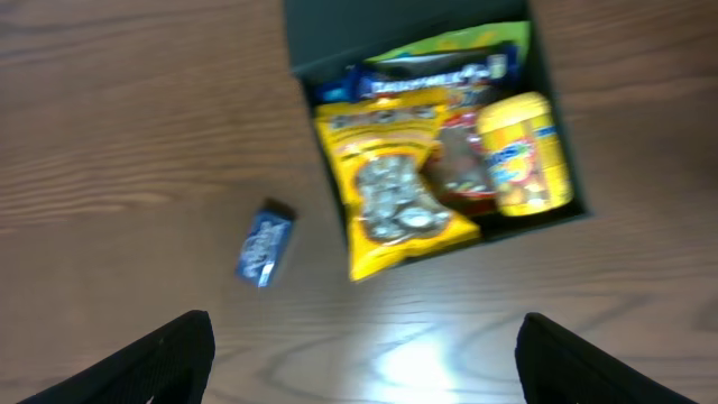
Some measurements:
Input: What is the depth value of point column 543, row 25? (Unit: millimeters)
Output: 350 millimeters
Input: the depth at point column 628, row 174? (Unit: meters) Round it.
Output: 0.34 meters
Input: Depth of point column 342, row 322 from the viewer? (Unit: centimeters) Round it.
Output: 39 centimeters
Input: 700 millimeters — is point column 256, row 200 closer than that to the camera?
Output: yes
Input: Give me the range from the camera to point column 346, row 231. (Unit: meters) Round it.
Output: 0.32 meters
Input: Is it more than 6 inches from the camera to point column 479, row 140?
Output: yes
